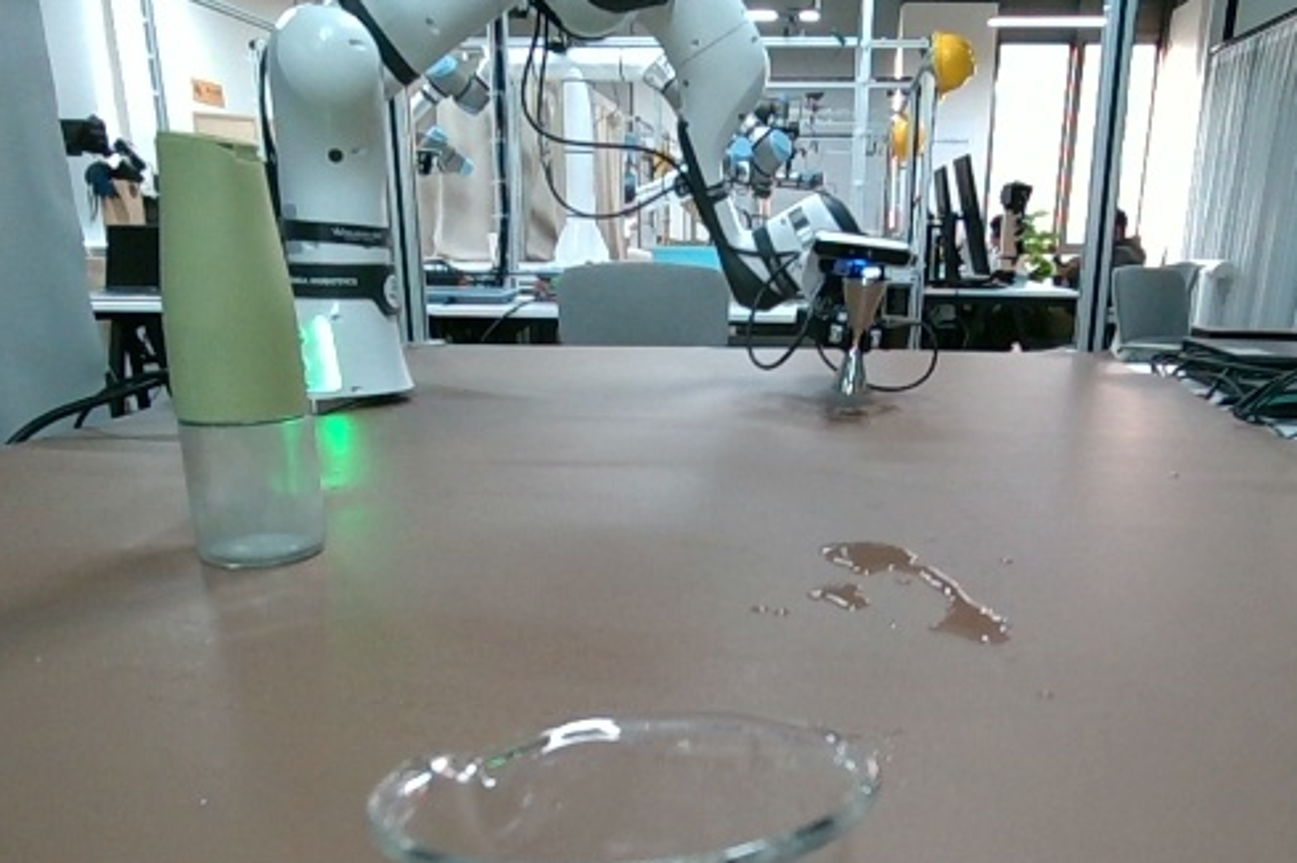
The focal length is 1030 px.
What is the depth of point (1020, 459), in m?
0.90
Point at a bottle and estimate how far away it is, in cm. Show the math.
Position in the image: (239, 358)
Endpoints: (199, 135), (268, 564)
Span in the image = sqrt((268 - 199)^2 + (564 - 135)^2) = 435 px
Real span ≈ 23.3 cm
Depth = focal length * real span / span in the image = 1030 * 23.3 / 435 = 55.2 cm
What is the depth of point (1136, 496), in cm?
77.8
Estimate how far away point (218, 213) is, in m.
0.54
